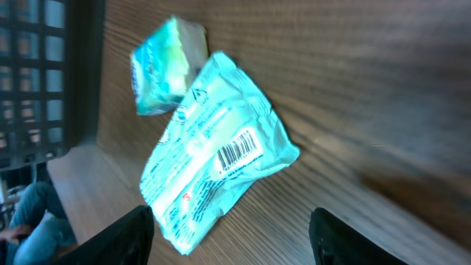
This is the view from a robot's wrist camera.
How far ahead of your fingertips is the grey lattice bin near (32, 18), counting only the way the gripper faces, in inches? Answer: 7.7 inches
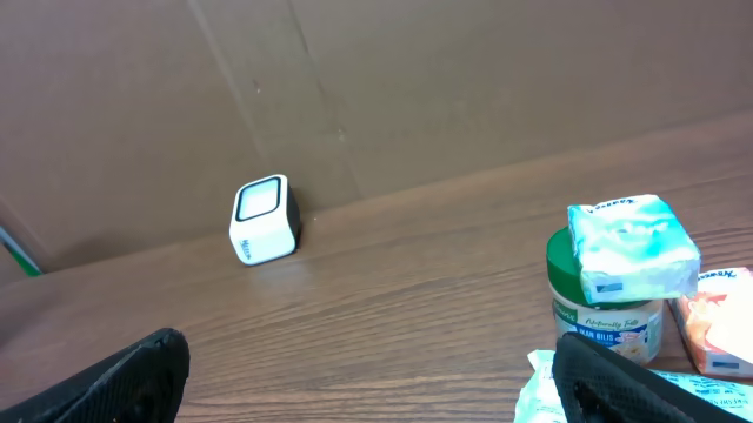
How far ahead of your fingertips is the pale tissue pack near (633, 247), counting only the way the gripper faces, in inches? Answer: 4.0 inches
